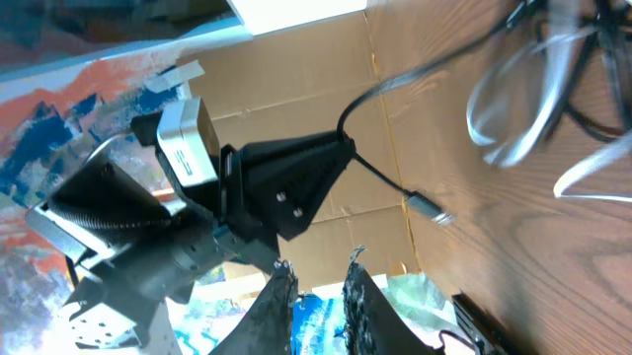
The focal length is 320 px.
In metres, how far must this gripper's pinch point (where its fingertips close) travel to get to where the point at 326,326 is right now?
1.035

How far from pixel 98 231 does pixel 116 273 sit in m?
0.044

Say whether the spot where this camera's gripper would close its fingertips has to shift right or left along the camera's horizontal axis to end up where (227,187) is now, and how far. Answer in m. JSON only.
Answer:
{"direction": "left", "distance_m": 0.057}

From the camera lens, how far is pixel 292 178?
22.5 cm

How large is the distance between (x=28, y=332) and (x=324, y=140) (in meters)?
1.399

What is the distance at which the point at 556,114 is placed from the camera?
26.5 cm

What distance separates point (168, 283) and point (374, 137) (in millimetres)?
814

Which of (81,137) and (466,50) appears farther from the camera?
(81,137)

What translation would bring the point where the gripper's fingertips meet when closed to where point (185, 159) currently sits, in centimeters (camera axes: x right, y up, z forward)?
(-7.6, 4.5, 9.7)

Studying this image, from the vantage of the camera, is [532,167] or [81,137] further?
[81,137]

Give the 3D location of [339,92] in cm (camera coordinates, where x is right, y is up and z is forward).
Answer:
(8.0, 25.5, 97.7)

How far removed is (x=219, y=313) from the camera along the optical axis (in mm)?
1066

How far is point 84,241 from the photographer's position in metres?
0.230

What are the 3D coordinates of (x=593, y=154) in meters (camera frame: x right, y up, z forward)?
(0.209, 0.016, 0.236)

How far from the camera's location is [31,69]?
40.84 inches

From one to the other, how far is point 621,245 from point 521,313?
0.686ft

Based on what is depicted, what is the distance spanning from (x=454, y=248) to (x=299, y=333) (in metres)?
0.654

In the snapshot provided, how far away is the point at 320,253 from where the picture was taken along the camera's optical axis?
100.6 centimetres

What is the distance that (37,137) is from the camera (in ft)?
3.425

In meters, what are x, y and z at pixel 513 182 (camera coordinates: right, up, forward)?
(0.223, -0.008, 0.354)

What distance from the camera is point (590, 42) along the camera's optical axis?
8.62 inches

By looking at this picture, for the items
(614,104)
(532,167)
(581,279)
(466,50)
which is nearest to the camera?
(614,104)

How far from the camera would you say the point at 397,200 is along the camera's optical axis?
3.232ft

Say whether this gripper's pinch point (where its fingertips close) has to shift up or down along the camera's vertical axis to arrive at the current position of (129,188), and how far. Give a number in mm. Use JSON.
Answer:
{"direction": "up", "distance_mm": 25}

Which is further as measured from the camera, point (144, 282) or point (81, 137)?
point (81, 137)

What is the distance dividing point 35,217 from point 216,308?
941 mm

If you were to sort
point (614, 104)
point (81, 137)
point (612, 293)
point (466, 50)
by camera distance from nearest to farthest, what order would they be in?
point (614, 104) → point (612, 293) → point (466, 50) → point (81, 137)
